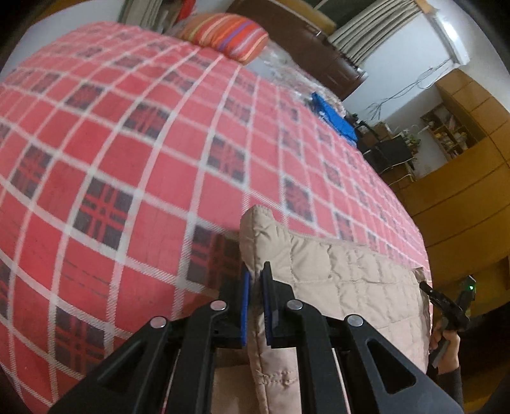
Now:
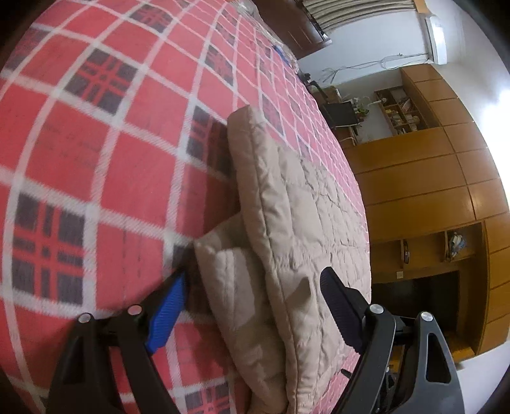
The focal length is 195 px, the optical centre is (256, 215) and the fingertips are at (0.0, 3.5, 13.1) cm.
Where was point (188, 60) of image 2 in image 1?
[186, 169]
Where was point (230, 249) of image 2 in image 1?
[218, 370]
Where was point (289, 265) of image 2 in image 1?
[281, 381]
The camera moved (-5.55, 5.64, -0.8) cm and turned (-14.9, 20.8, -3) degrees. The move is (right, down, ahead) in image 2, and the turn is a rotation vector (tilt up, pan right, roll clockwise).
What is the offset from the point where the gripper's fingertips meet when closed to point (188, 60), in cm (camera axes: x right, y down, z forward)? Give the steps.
In image 1: (186, 169)
Lens distortion: too large to triangulate
Depth ≈ 13.6 cm
Right of the camera ≈ -6.6 cm
Down from the camera ≈ -15.0 cm
Offset = (right, down, depth) − fingertips = (-6.6, -15.0, 13.6) − (0.0, 3.5, 13.1) = (-6.6, -18.5, 0.5) cm
If I closed now, would that point be between the fingertips? no
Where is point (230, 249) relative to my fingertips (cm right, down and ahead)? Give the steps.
In image 1: (218, 370)
Lens distortion: too large to triangulate
Depth ≈ 12.0 cm
Right of the camera = (x − centre x) × depth ÷ focal length = (230 − 256) × 12.0 ÷ 195 = -1.6 cm
Down from the camera = (y − centre y) × depth ÷ focal length = (249 − 215) × 12.0 ÷ 195 = 2.1 cm
Offset = (right, down, depth) − fingertips = (-1.6, 2.1, 12.0) − (0.0, 3.5, 13.1) = (-1.6, -1.4, -1.1) cm
If I closed now, would that point be between the fingertips? maybe
